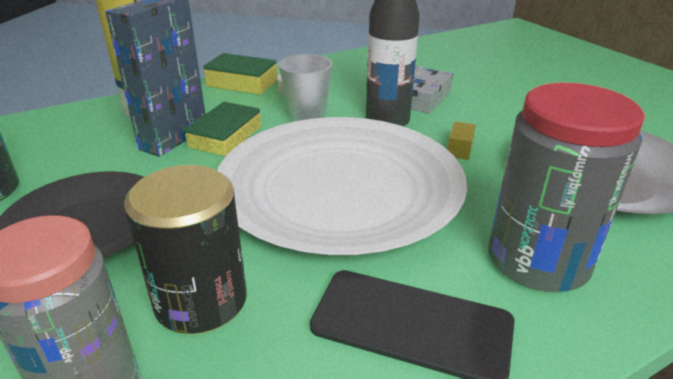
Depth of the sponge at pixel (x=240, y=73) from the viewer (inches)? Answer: 29.7
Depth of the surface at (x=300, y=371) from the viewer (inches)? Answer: 14.6
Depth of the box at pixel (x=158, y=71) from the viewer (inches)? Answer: 22.7
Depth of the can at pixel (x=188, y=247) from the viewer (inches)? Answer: 13.6
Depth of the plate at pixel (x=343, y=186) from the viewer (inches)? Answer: 22.0
